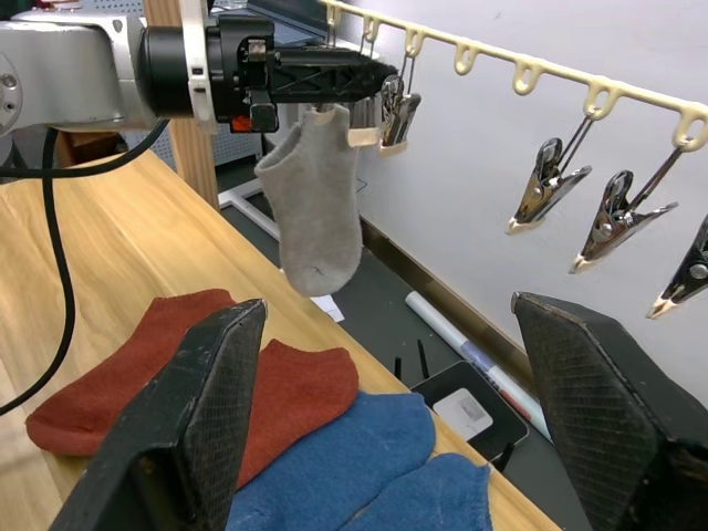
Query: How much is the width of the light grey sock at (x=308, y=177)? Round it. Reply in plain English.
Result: For the light grey sock at (x=308, y=177), the width is 7 centimeters.
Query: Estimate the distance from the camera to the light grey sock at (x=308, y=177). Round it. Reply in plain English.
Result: The light grey sock at (x=308, y=177) is at a depth of 32 centimeters.
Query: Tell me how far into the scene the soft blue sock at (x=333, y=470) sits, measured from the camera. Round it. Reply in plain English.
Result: The distance between the lens and the soft blue sock at (x=333, y=470) is 29 centimeters.
